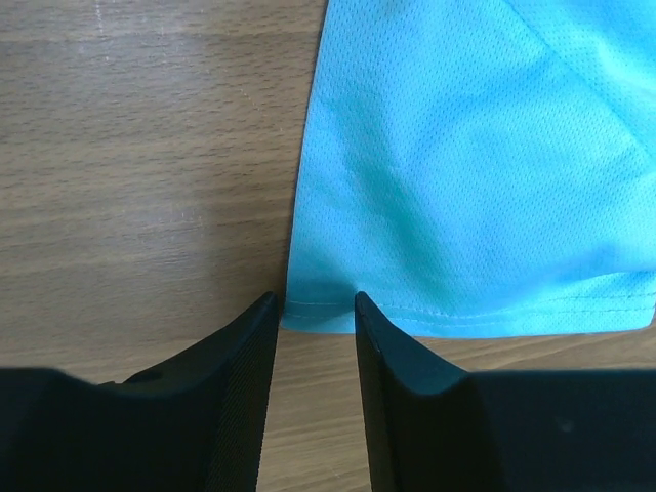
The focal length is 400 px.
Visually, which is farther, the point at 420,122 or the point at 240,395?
the point at 420,122

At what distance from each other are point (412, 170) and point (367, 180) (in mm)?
16

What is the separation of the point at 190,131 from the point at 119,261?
52 mm

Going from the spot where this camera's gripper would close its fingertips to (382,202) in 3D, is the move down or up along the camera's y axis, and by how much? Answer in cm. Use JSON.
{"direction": "up", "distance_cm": 3.6}

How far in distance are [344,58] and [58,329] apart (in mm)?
136

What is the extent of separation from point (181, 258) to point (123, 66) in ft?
0.203

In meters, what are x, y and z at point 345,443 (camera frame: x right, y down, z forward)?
(0.007, 0.093, 0.193)

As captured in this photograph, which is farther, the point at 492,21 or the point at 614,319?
the point at 614,319

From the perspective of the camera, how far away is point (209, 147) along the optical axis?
12.6 cm

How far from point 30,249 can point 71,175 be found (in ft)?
0.099

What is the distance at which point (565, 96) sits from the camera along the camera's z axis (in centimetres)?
13.6

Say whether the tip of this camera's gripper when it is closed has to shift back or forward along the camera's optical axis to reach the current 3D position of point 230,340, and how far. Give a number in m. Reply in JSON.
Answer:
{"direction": "back", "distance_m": 0.052}

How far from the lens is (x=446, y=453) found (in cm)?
4.5

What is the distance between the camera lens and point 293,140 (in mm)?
129

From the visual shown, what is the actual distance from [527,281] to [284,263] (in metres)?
0.097

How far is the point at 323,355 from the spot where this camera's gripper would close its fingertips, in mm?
31

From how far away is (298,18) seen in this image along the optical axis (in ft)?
0.376

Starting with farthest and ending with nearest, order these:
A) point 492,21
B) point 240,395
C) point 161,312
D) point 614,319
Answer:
point 614,319 → point 161,312 → point 492,21 → point 240,395

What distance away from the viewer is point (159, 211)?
132 millimetres

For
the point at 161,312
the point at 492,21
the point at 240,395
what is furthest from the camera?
the point at 161,312

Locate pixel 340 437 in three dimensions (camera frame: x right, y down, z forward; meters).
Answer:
(0.005, 0.089, 0.190)

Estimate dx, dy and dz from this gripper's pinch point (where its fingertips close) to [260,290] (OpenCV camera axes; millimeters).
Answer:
(-20, -4, 1)

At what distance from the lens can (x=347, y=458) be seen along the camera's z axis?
19.8cm

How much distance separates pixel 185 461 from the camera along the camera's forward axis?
0.201 ft

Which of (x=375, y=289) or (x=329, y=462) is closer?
(x=375, y=289)

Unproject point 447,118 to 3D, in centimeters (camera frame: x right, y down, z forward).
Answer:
(3.9, -4.4, 13.2)

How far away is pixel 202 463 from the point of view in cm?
6.6
